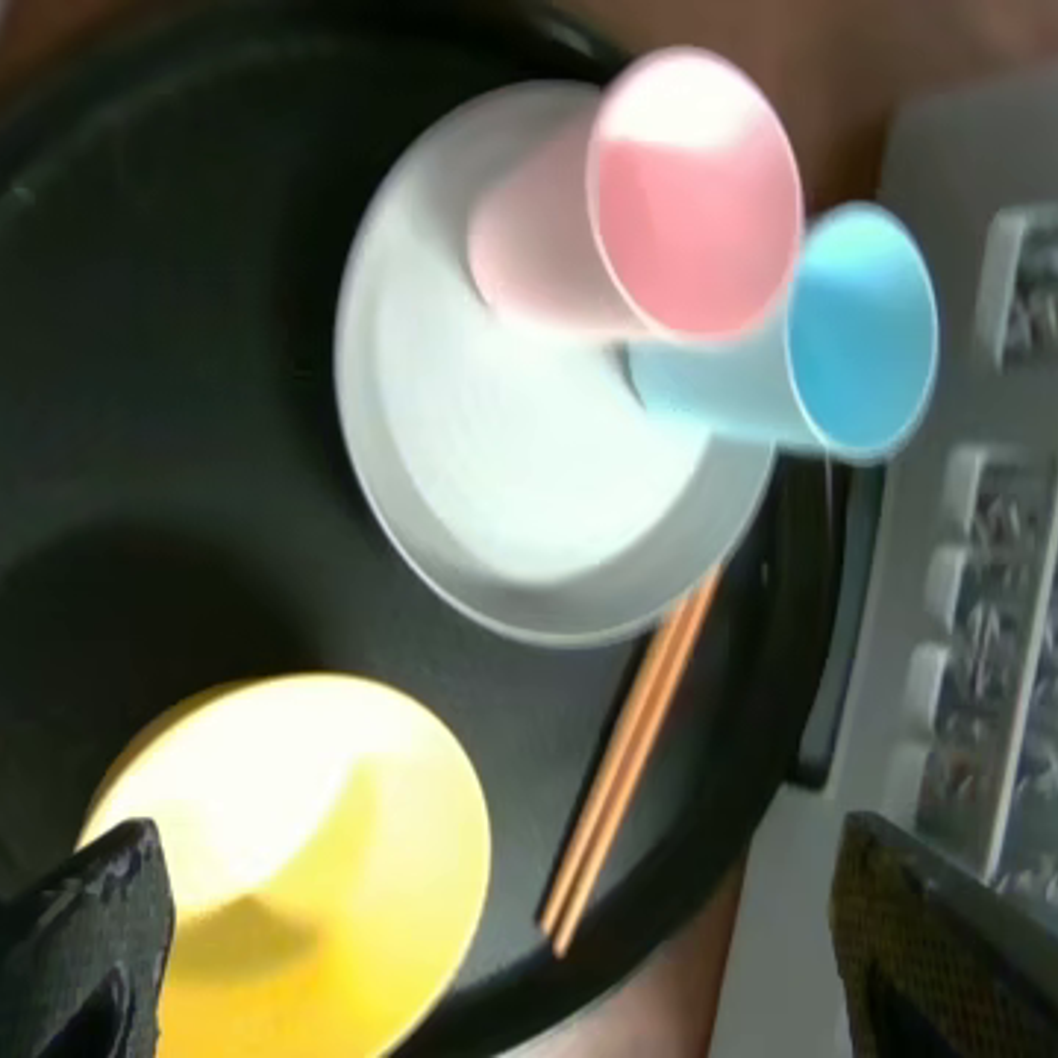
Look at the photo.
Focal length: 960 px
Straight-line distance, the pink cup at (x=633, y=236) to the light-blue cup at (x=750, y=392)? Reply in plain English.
About 0.070 m, straight-line.
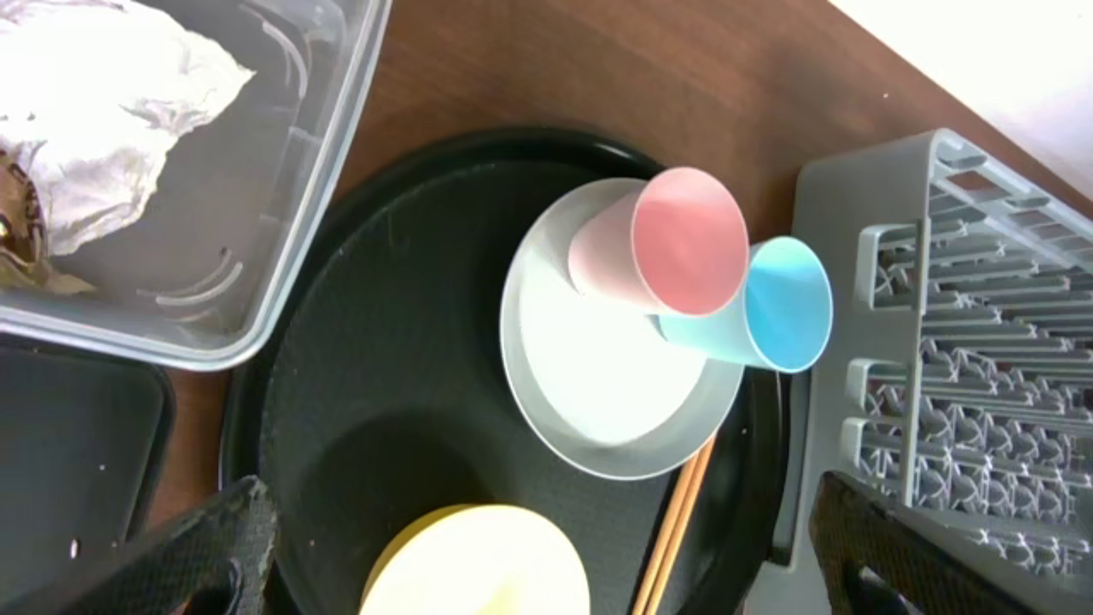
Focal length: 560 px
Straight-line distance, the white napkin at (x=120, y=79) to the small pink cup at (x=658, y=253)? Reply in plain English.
About 0.247 m, straight-line.
